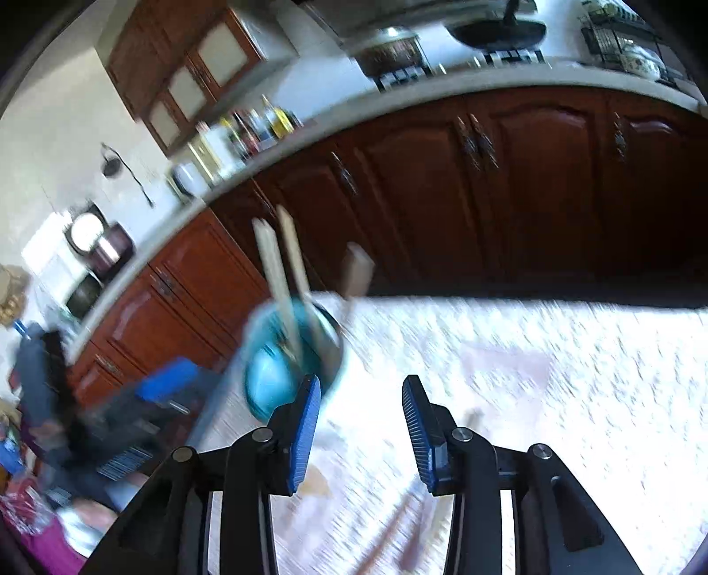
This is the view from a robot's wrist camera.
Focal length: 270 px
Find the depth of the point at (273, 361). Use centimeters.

Roughly 30 cm.

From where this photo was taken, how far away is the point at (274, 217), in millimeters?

Roughly 1061 mm.

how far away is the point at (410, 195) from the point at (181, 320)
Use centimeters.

Roughly 109 cm.

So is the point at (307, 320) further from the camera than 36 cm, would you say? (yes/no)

No.

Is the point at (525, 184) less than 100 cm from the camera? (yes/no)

Yes.

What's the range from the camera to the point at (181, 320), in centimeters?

Roughly 107 cm.

